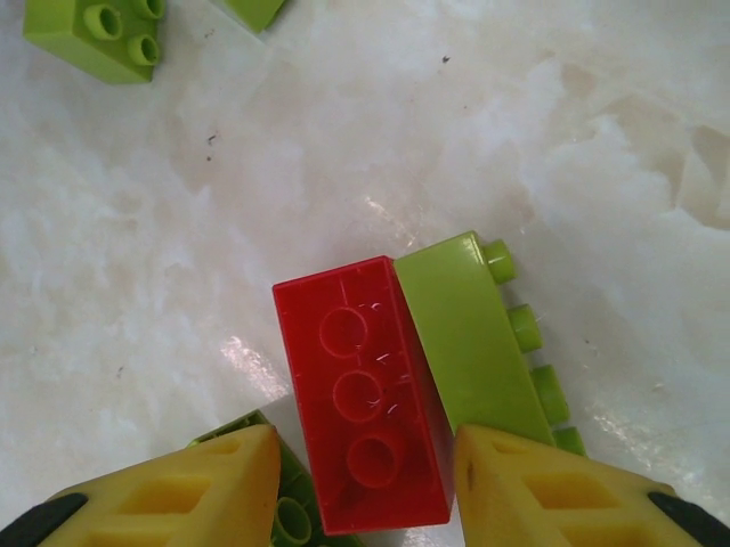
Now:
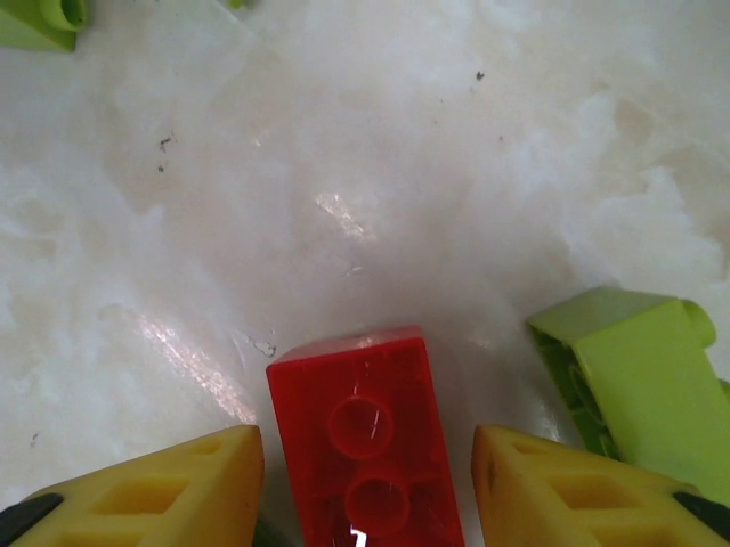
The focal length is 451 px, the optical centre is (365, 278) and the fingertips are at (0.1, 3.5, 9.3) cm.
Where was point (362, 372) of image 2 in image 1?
[343, 287]
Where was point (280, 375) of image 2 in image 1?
[283, 292]
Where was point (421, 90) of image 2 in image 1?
[399, 76]
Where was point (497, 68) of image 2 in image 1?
[460, 52]
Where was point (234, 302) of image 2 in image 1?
[262, 257]
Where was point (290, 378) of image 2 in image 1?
[290, 295]
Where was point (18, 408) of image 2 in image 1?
[109, 347]
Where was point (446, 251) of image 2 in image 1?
[424, 202]
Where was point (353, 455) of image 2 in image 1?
[340, 355]
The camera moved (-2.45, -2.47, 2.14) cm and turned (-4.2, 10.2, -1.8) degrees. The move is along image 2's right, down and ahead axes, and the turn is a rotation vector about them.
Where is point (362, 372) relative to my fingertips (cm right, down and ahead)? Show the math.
In image 1: (343, 287)
Lens distortion: small
Without the rotation = (343, 287) rotated by (4.2, -10.2, 1.8) degrees = (261, 252)
Parallax in y = 252 − 372 = -120 px
Pixels from centre = 252 − 278 = -26 px
Depth = (focal length × move down − pixels from centre × move ahead) ÷ parallax = (451 × (-2.47) − (-26) × 2.14) ÷ (-120) = (-1113.97 − (-55.64)) ÷ (-120) = -1058.33 ÷ (-120) = 8.8 cm
Right of the camera = (x − centre x) × depth ÷ focal length = (362 − 365) × 8.8 ÷ 451 = -0.1 cm
Down from the camera = (y − centre y) × depth ÷ focal length = (372 − 278) × 8.8 ÷ 451 = 1.8 cm
From the fingertips = (right, down, depth) − fingertips = (-0.1, 1.8, 8.8) − (0.1, 3.5, 9.3) = (-0.2, -1.7, -0.5) cm
Is that point where the fingertips would close? maybe
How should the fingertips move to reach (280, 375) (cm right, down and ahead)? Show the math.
In image 1: (283, 292)
Lens distortion: small
Without the rotation = (283, 292) rotated by (4.2, -10.2, 1.8) degrees = (196, 255)
Parallax in y = 255 − 375 = -120 px
Pixels from centre = 255 − 278 = -23 px
Depth = (focal length × move down − pixels from centre × move ahead) ÷ parallax = (451 × (-2.47) − (-23) × 2.14) ÷ (-120) = (-1113.97 − (-49.22)) ÷ (-120) = -1064.75 ÷ (-120) = 8.9 cm
Right of the camera = (x − centre x) × depth ÷ focal length = (280 − 365) × 8.9 ÷ 451 = -1.7 cm
Down from the camera = (y − centre y) × depth ÷ focal length = (375 − 278) × 8.9 ÷ 451 = 1.9 cm
From the fingertips = (right, down, depth) − fingertips = (-1.7, 1.9, 8.9) − (0.1, 3.5, 9.3) = (-1.8, -1.6, -0.4) cm
Is that point where the fingertips would close? maybe
